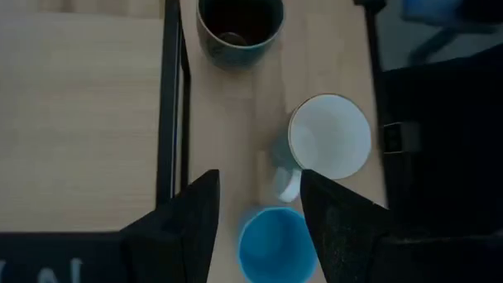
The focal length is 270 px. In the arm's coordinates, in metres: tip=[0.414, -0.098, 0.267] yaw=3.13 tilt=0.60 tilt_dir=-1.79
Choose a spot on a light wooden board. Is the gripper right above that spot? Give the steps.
Light wooden board: pixel (68, 67)
Spot straight below the gripper: (233, 193)
Gap right in the image ~ -0.139 m
Gap up in the image ~ 0.102 m
Image right, in the arm's axes = (cos(yaw), sin(yaw)) = (cos(3.13), sin(3.13)) = (-1.000, 0.012)
Image up, in the arm's axes = (-sin(yaw), cos(yaw)) = (-0.012, -1.000)
Move = gap right * image right + gap up * image up = -0.139 * (-1.000, 0.012) + 0.102 * (-0.012, -1.000) = (0.138, -0.104) m
New position = tip + move = (0.414, -0.098) + (0.138, -0.104) = (0.552, -0.202) m
Distance to move = sqrt(0.138**2 + (-0.104)**2) = 0.173 m
Lined up (within 0.02 m)? 0.173 >= 0.02, so no
